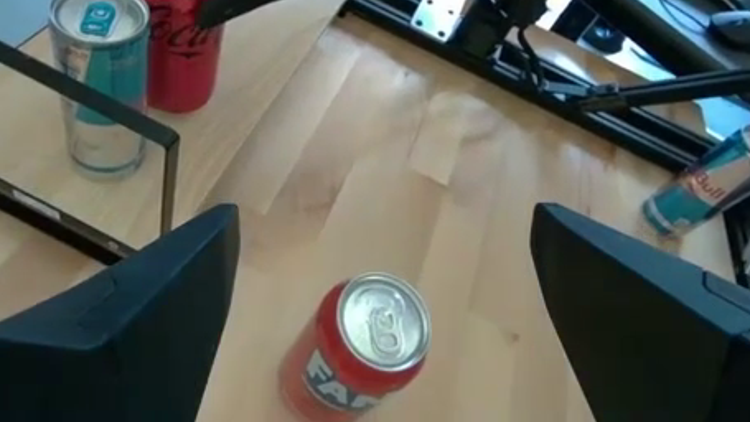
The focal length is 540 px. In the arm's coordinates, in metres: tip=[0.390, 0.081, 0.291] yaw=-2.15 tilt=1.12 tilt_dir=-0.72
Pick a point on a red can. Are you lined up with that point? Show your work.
Red can: at (353, 360)
Spot straight below the gripper: below the image
Error right in the image ≈ 0.055 m
Error up in the image ≈ 0.041 m
Image right, in the arm's axes = (cos(yaw), sin(yaw)) = (cos(-2.15), sin(-2.15)) = (-0.547, -0.837)
Image up, in the arm's axes = (-sin(yaw), cos(yaw)) = (0.837, -0.547)
Move = error right * image right + error up * image up = 0.055 * (-0.547, -0.837) + 0.041 * (0.837, -0.547) = (0.004, -0.068) m
Goal = tip + move = (0.390, 0.081) + (0.004, -0.068) = (0.394, 0.013) m
Distance to move = sqrt(0.004^2 + (-0.068)^2) = 0.068 m
Lined up (within 0.02 m)? 0.068 >= 0.02, so no
